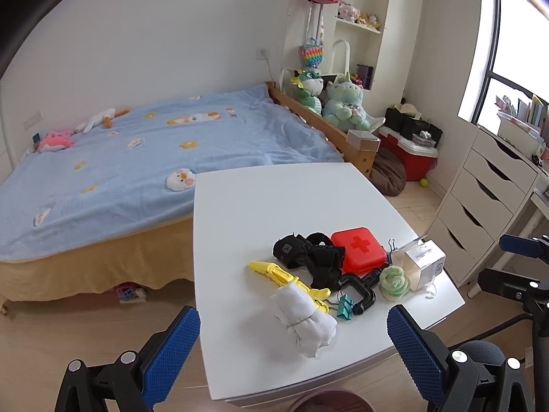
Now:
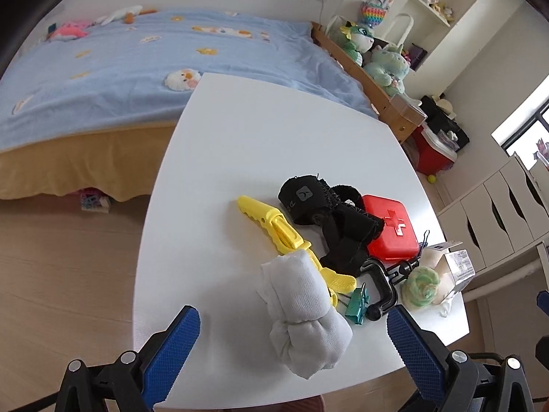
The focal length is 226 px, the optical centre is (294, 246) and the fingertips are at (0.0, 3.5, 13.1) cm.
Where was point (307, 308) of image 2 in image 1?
[300, 312]
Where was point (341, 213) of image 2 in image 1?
[312, 253]
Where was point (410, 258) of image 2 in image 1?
[381, 265]
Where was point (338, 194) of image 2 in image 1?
[310, 241]
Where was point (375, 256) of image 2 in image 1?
[349, 272]
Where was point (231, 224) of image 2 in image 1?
[249, 280]
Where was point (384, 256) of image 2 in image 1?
[357, 270]
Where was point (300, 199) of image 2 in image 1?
[285, 252]
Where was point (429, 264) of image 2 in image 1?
[399, 263]
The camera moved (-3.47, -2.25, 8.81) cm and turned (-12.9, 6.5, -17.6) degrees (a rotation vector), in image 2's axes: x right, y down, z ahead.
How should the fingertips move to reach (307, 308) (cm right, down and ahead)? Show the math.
Match in image 1: (300, 312)
Lens distortion: small
Without the rotation = (300, 312) rotated by (12.9, -6.5, 17.6) degrees = (263, 255)
Disparity in y = 255 - 308 = -53 px
Pixels from centre = 255 - 246 = 9 px
Depth = (focal length × move down - pixels from centre × move ahead) / disparity = (226 × (-2.25) - 9 × 8.81) / (-53) = (-508.5 - 79.29) / (-53) = -587.79 / (-53) = 11.1 cm
Right of the camera = (x - centre x) × depth / focal length = (307 - 294) × 11.1 / 226 = 0.6 cm
Down from the camera = (y - centre y) × depth / focal length = (308 - 246) × 11.1 / 226 = 3.0 cm
From the fingertips = (right, down, depth) - fingertips = (0.6, 3.0, 11.1) - (0.0, 3.5, 13.1) = (0.6, -0.5, -2.0) cm
Is that point where the fingertips would close? yes
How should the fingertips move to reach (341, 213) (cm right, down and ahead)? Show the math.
Match in image 1: (312, 253)
Lens distortion: small
Without the rotation = (312, 253) rotated by (12.9, -6.5, 17.6) degrees = (292, 204)
Disparity in x = 292 - 341 = -49 px
Pixels from centre = 292 - 294 = -2 px
Depth = (focal length × move right - pixels from centre × move ahead) / disparity = (226 × (-3.47) - (-2) × 8.81) / (-49) = (-784.22 - (-17.62)) / (-49) = -766.6 / (-49) = 15.6 cm
Right of the camera = (x - centre x) × depth / focal length = (341 - 294) × 15.6 / 226 = 3.2 cm
Down from the camera = (y - centre y) × depth / focal length = (213 - 246) × 15.6 / 226 = -2.3 cm
From the fingertips = (right, down, depth) - fingertips = (3.2, -2.3, 15.6) - (0.0, 3.5, 13.1) = (3.2, -5.8, 2.5) cm
Is that point where the fingertips would close? no
